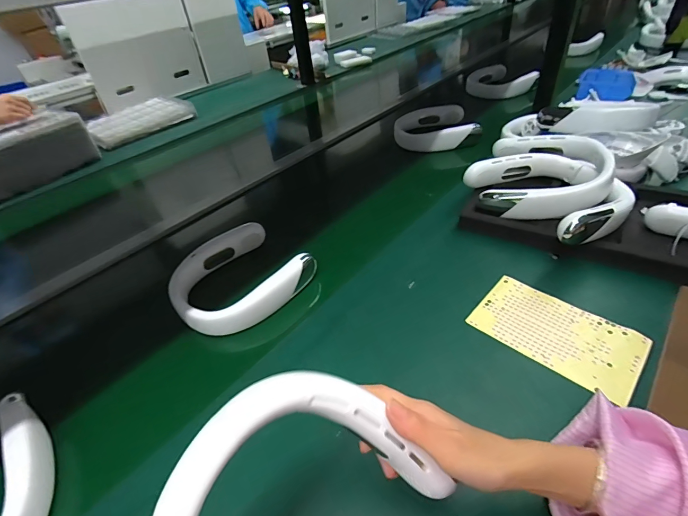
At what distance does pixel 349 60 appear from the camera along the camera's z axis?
1601 millimetres

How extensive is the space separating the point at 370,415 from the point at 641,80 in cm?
141.8

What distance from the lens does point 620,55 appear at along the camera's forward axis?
47.03 inches

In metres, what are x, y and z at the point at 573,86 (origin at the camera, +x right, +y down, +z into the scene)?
(0.696, -0.523, 1.109)

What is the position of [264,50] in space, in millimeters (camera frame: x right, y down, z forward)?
(-375, -975, 1714)

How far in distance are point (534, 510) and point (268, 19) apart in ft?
6.987

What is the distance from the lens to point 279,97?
4.716 ft

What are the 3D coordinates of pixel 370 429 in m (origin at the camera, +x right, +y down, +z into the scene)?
(0.019, 0.122, 0.258)

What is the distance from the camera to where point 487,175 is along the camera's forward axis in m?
0.658

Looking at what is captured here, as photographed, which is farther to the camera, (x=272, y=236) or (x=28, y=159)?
(x=272, y=236)

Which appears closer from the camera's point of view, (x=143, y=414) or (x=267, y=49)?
(x=143, y=414)

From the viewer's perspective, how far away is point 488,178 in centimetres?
67.0

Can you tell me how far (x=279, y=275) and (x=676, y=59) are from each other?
1.714m

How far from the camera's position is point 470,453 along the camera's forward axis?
0.259 meters

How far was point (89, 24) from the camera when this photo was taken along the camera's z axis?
119.8 centimetres

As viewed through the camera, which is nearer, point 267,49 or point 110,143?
point 110,143

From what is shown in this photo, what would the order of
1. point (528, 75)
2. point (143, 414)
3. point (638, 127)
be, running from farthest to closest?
1. point (528, 75)
2. point (638, 127)
3. point (143, 414)

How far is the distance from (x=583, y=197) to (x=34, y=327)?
179.0 centimetres

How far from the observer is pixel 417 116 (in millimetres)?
1019

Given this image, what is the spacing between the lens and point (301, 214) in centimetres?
179.3

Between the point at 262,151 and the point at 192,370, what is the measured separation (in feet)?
4.647

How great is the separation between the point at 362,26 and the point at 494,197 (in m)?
1.913

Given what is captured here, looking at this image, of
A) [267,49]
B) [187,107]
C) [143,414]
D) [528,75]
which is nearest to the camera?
[143,414]
